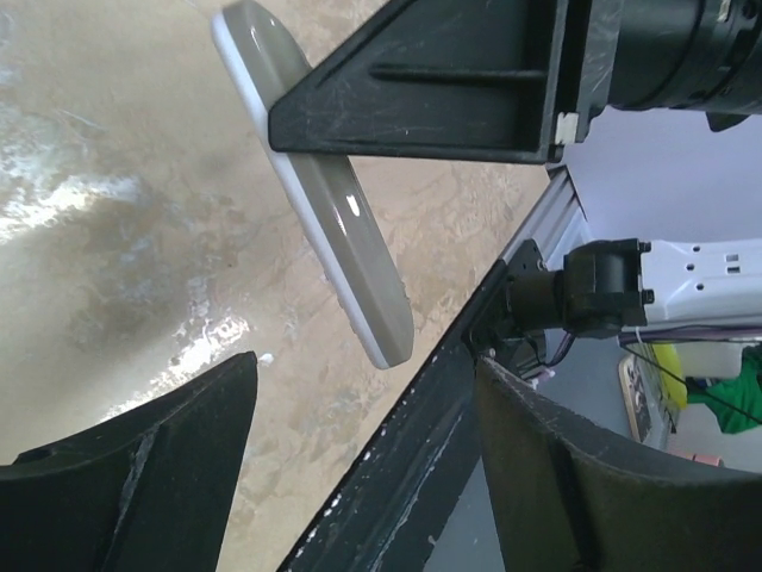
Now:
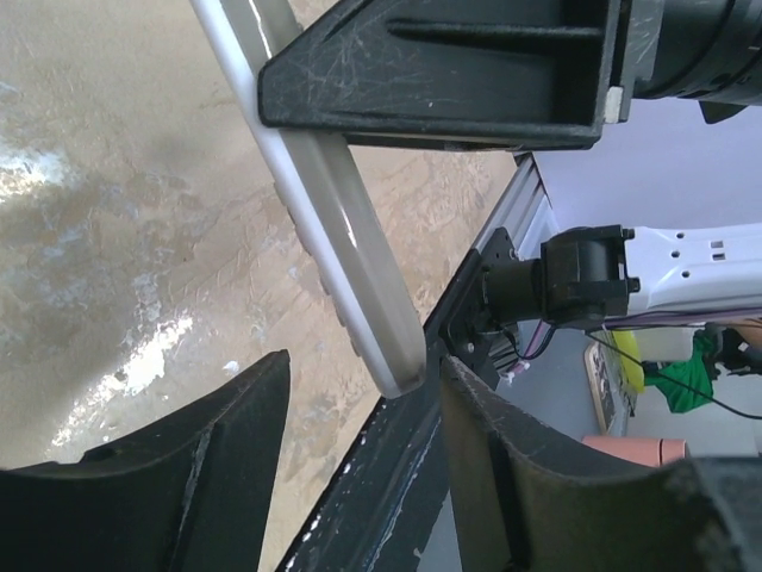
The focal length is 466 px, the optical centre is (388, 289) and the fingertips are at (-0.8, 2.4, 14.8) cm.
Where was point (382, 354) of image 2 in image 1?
[381, 352]
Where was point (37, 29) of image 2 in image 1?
[121, 79]
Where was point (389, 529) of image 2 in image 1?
[405, 515]
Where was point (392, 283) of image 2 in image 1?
[388, 286]
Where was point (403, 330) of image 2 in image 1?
[399, 331]
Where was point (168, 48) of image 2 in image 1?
[221, 88]
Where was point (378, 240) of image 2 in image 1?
[376, 248]
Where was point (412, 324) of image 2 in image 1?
[408, 325]
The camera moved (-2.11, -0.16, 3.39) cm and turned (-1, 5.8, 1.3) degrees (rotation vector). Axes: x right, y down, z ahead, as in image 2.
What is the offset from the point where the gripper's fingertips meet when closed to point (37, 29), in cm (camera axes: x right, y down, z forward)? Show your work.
Same point in image 1: (121, 79)
Lens distortion: small
Corrected for the turn = (121, 79) rotated by (1, -5.8, -1.3) degrees = (46, 62)
Shift in y = 62 − 29 = 33 px
Pixels from centre = 62 − 289 = -227 px
Depth = (focal length × move down − pixels from centre × move ahead) ÷ shift = (466 × (-0.16) − (-227) × 3.39) ÷ 33 = (-74.56 − (-769.53)) ÷ 33 = 694.97 ÷ 33 = 21.1 cm
Right of the camera ≈ -16.1 cm
Down from the camera ≈ -11.9 cm
Offset = (right, down, depth) − fingertips = (-16.1, -11.9, 21.1) − (-0.8, 2.4, 14.8) = (-15.3, -14.3, 6.3) cm
Would closing now pinch that exact spot? no
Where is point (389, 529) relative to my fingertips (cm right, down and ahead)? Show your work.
Same point in image 1: (405, 515)
Lens distortion: small
Corrected for the turn = (405, 515) rotated by (1, -5.8, -1.3) degrees = (363, 505)
Shift in x = 363 − 389 = -26 px
Pixels from centre = 363 − 388 = -25 px
Depth = (focal length × move right − pixels from centre × move ahead) ÷ shift = (466 × (-2.11) − (-25) × 3.39) ÷ (-26) = (-983.26 − (-84.75)) ÷ (-26) = -898.51 ÷ (-26) = 34.6 cm
Right of the camera = (x − centre x) × depth ÷ focal length = (389 − 388) × 34.6 ÷ 466 = 0.1 cm
Down from the camera = (y − centre y) × depth ÷ focal length = (529 − 289) × 34.6 ÷ 466 = 17.8 cm
Offset = (right, down, depth) − fingertips = (0.1, 17.8, 34.6) − (-0.8, 2.4, 14.8) = (0.9, 15.4, 19.8) cm
Would closing now pinch that exact spot? no
